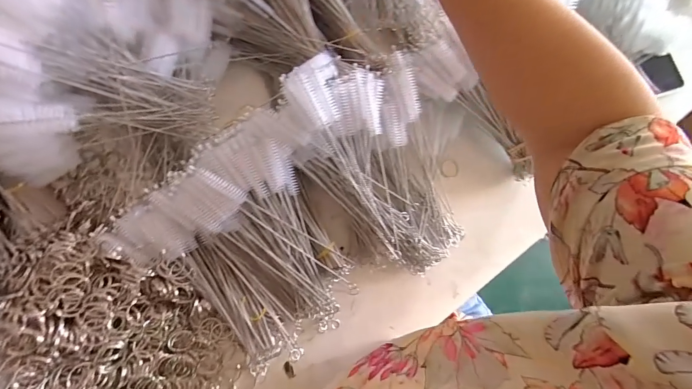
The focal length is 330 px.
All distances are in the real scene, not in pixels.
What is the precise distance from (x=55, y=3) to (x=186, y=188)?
7.18 inches

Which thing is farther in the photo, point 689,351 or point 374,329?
point 374,329

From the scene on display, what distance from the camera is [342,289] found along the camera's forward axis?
1.285ft

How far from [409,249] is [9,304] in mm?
388

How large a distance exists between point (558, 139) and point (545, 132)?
11 mm

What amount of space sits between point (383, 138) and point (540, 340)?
24.7 cm

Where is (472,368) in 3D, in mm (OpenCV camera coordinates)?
(80, 110, 210)

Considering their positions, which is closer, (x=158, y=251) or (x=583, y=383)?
(x=583, y=383)

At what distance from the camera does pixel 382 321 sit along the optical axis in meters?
0.397

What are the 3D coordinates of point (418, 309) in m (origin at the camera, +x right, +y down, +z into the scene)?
(0.089, 0.140, 0.406)

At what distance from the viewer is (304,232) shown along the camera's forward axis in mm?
362

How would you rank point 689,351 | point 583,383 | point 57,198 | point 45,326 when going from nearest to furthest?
point 689,351, point 583,383, point 45,326, point 57,198

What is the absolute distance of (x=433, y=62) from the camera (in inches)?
14.04

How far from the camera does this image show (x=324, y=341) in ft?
1.255

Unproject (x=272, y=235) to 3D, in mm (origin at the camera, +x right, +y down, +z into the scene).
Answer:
(-78, 43, 350)

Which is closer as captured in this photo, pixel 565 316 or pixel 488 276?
pixel 565 316

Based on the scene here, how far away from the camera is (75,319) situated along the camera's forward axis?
310 mm

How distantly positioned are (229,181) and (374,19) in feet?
0.910

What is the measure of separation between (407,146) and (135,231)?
300 millimetres

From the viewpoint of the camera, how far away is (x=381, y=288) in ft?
1.313

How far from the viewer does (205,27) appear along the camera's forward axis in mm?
360

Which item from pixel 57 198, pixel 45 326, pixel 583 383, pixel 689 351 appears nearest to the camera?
pixel 689 351

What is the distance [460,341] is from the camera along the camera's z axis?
22.1 centimetres
